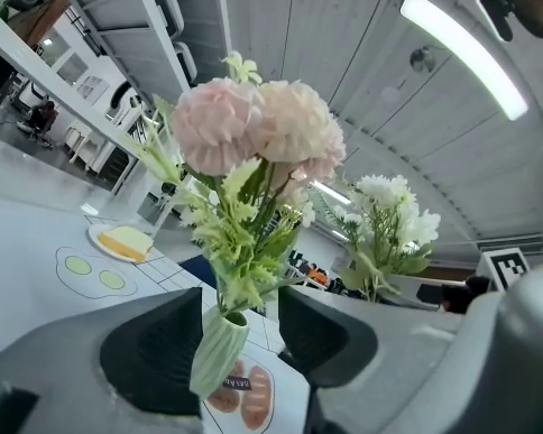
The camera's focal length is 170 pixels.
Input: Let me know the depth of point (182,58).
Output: 66.8 cm, roughly.
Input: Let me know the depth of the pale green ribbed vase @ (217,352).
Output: 11.3 cm, roughly.
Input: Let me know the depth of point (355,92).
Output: 161.7 cm, roughly.
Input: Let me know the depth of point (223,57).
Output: 83.8 cm, roughly.
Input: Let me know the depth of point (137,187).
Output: 124.7 cm, roughly.
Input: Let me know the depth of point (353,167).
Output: 289.1 cm, roughly.
